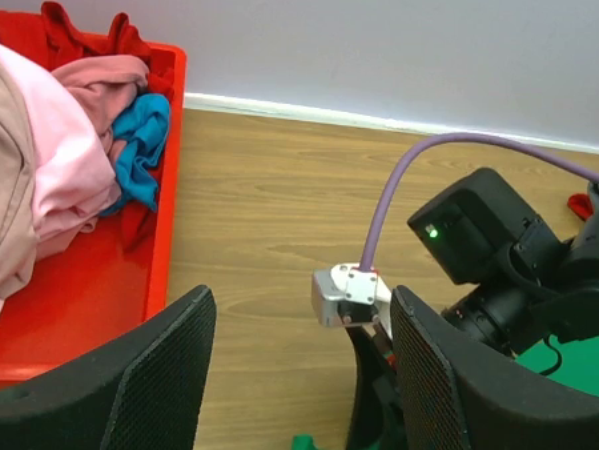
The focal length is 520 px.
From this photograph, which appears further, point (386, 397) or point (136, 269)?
point (136, 269)

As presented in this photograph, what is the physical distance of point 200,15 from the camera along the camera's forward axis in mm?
642

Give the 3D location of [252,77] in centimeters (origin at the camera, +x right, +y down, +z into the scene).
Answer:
(-6.4, -20.0, 71.5)

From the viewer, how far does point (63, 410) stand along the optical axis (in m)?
0.067

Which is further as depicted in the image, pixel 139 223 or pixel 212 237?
pixel 212 237

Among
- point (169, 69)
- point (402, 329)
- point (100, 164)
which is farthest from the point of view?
point (169, 69)

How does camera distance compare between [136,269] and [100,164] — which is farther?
[136,269]

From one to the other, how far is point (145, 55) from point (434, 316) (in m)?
0.525

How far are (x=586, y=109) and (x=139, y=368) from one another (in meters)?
0.908

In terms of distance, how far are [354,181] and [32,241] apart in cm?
38.1

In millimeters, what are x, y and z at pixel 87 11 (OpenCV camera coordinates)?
(-250, -252, 625)

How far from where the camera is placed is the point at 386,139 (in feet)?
2.457

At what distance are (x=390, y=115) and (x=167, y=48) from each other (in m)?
0.339

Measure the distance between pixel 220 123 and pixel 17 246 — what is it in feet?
1.082

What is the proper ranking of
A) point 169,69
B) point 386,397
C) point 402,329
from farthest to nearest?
point 169,69 → point 386,397 → point 402,329

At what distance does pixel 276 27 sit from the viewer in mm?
665

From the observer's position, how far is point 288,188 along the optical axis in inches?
24.99

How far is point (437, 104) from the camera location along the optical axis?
0.783 metres

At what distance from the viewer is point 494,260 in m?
0.339

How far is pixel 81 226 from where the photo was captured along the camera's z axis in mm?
516

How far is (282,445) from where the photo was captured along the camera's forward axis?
42.8 cm

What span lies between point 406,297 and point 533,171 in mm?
731

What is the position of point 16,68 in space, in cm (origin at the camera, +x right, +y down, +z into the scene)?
(-22.9, -12.7, 43.1)
